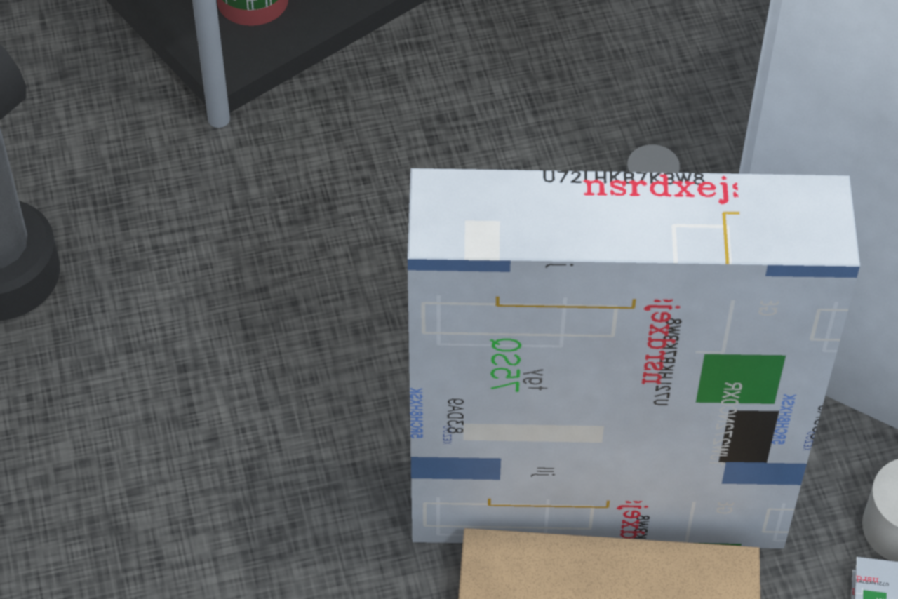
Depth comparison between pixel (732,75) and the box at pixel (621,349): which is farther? pixel (732,75)
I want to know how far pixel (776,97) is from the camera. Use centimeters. 111.5 cm
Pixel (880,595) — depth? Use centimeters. 118.9 cm
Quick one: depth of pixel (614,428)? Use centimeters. 112.2 cm
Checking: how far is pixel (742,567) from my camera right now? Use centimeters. 118.5 cm
